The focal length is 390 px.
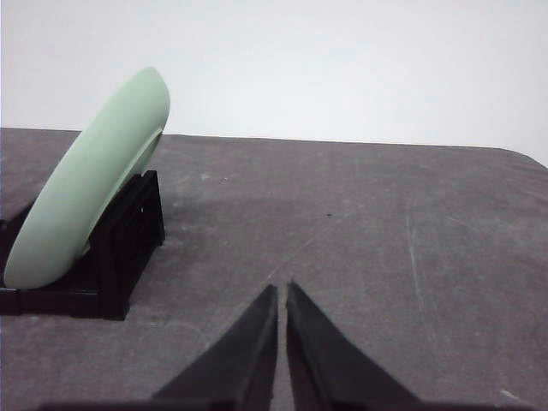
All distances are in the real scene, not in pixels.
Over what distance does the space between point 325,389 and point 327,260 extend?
12.48 inches

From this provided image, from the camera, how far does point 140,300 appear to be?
0.323 metres

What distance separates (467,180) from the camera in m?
0.581

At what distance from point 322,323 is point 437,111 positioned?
0.685 meters

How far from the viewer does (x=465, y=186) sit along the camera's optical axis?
0.562 metres

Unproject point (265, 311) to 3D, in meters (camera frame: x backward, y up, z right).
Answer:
(-0.104, -0.029, -0.004)

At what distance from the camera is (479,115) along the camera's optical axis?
698 millimetres

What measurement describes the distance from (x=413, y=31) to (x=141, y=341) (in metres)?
0.611

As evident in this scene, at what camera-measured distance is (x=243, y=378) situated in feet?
0.241

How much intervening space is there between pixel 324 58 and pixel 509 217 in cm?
37.9

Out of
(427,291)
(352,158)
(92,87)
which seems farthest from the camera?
(92,87)

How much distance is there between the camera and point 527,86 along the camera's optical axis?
672 millimetres

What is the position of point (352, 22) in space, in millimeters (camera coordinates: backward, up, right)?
(-633, 296, 115)

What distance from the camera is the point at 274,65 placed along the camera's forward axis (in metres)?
0.664

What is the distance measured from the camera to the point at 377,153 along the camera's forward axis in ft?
2.189

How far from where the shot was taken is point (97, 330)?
29.3 centimetres

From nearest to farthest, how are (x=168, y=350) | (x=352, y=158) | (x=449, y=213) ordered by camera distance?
(x=168, y=350) < (x=449, y=213) < (x=352, y=158)

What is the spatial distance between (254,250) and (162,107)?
0.558 feet

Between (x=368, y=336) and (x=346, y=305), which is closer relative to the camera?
(x=368, y=336)

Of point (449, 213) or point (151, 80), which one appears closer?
point (151, 80)

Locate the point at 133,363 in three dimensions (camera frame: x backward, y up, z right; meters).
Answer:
(-0.267, -0.109, -0.102)

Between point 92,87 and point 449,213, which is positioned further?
point 92,87

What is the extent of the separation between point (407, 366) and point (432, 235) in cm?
19.7
